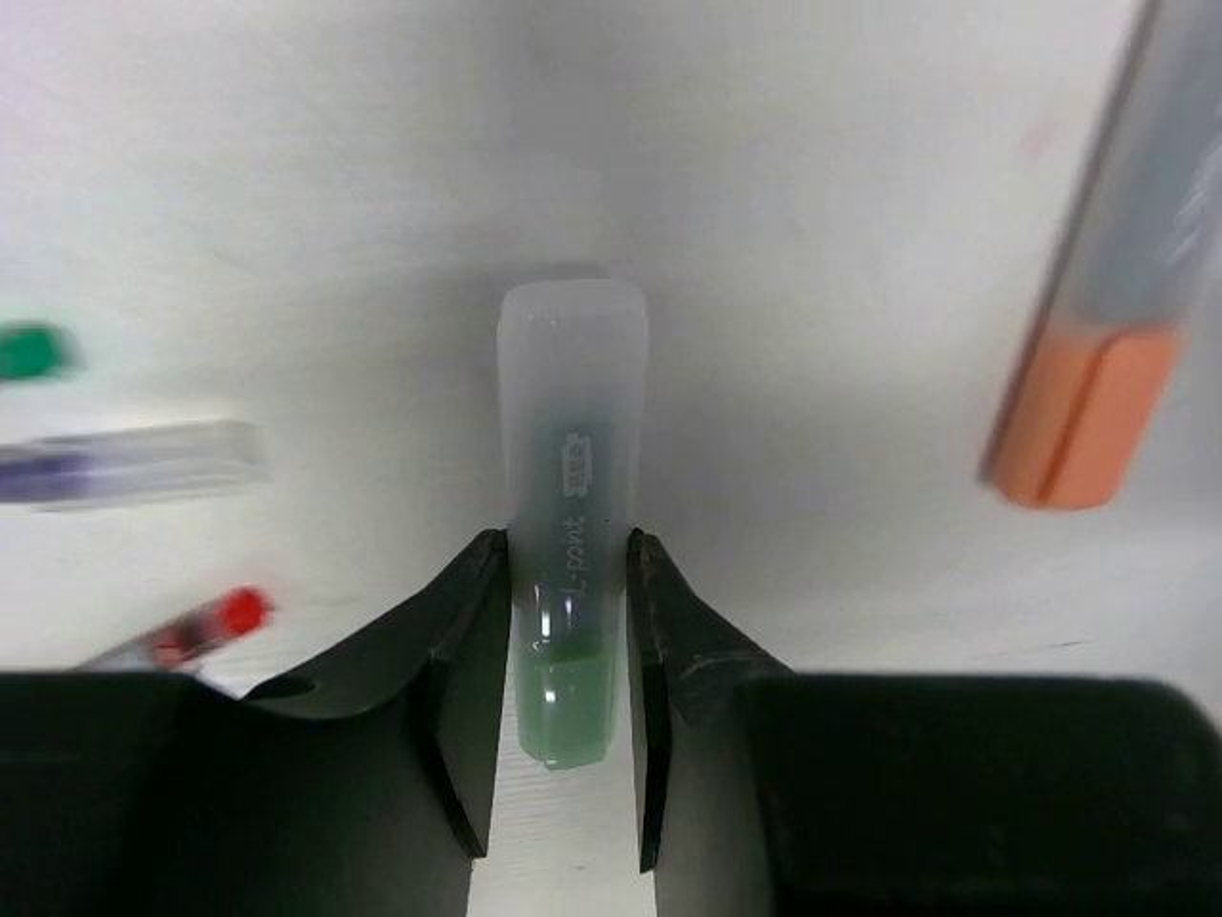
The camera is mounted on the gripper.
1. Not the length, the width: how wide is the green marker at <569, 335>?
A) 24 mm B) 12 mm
A)
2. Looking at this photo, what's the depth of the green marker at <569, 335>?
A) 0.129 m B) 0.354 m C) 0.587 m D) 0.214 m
A)
